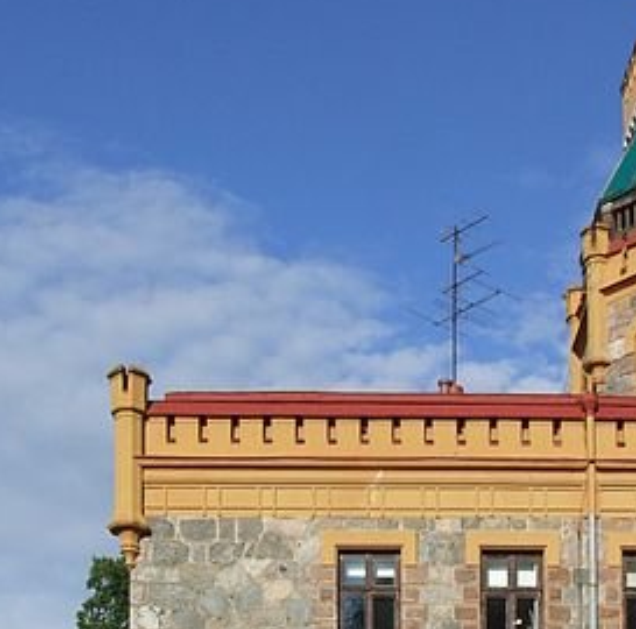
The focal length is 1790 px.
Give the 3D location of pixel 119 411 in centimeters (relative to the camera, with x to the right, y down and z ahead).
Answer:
(-269, 132, 2440)

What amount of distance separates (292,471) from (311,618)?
6.60ft

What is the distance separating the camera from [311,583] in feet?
78.8

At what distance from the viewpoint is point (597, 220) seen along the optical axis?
40.9m

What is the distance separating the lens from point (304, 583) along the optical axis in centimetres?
2402

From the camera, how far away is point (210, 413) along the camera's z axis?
24.6 metres

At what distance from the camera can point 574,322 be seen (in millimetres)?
41838

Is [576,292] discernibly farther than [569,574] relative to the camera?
Yes

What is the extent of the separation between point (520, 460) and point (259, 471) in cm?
358

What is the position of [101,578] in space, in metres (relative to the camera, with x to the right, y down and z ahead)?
(-5.63, 6.87, 46.39)

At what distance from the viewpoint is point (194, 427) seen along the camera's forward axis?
24.5 meters

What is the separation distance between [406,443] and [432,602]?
2204mm

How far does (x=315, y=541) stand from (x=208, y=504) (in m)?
1.54

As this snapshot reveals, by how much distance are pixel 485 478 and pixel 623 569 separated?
2.27 meters

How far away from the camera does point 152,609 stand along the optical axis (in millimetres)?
23931

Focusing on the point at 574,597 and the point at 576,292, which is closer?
the point at 574,597

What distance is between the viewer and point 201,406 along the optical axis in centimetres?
2463

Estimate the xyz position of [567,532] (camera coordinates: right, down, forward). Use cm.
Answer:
(342, 299, 2434)

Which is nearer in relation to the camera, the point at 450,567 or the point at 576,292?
the point at 450,567

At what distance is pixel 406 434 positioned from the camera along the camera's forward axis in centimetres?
2457

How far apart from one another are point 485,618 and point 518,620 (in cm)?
45
